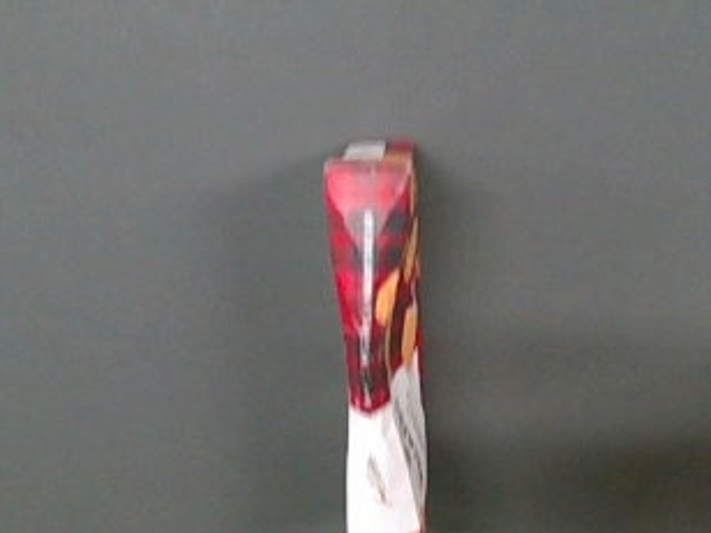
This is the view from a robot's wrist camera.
Which one is deeper in the image, the point at <354, 121> or the box at <382, 354>? Format: JSON -> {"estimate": "point at <354, 121>"}
How much distance separates the camera from the point at <197, 1>? (in centimeters) Format: JSON -> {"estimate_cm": 50.3}
what depth is the point at <453, 19> at
(in centimeters) Format: JSON -> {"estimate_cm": 50.2}
Camera distance of the point at <322, 437>? (in centimeters) Format: JSON -> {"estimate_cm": 55.9}
